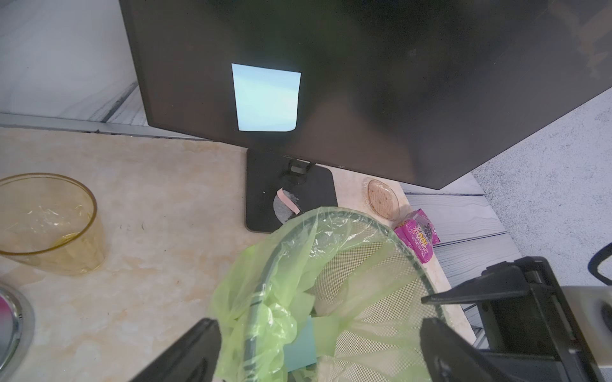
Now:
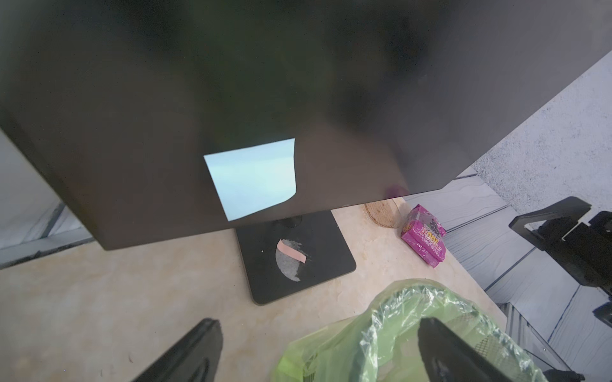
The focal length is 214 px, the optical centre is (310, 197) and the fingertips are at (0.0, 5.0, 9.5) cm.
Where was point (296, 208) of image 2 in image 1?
[296, 149]
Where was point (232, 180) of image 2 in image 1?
[249, 94]
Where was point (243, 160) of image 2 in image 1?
[260, 78]
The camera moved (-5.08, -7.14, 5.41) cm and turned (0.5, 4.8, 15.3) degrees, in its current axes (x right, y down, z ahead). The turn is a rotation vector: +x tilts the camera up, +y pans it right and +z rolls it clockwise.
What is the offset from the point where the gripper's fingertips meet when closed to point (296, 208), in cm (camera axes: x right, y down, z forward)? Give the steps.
Match in image 1: (296, 149)
Lens distortion: small, but non-square pixels can throw off triangulation
Depth by eye ≈ 28.9 cm
Right of the camera = (x - centre x) × depth / focal length = (296 - 310) × 28.9 / 214 = -1.9 cm
Down from the camera = (y - centre y) × depth / focal length = (208 - 197) × 28.9 / 214 = 1.5 cm
From the fingertips = (right, down, depth) - fingertips = (-1.9, 1.5, 28.9) - (0.0, 5.0, 9.5) = (-1.9, -3.5, 19.4) cm
Between the fingers? no
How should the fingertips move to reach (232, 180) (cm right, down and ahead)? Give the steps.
Match in image 1: (249, 94)
Lens distortion: small, but non-square pixels can throw off triangulation
Depth by eye ≈ 19.2 cm
Right of the camera = (x - centre x) × depth / focal length = (232 - 310) × 19.2 / 214 = -7.0 cm
Down from the camera = (y - centre y) × depth / focal length = (180 - 197) × 19.2 / 214 = -1.5 cm
From the fingertips = (right, down, depth) - fingertips = (-7.0, -1.5, 19.2) - (0.0, 5.0, 9.5) = (-7.0, -6.5, 9.7) cm
Between the fingers? no
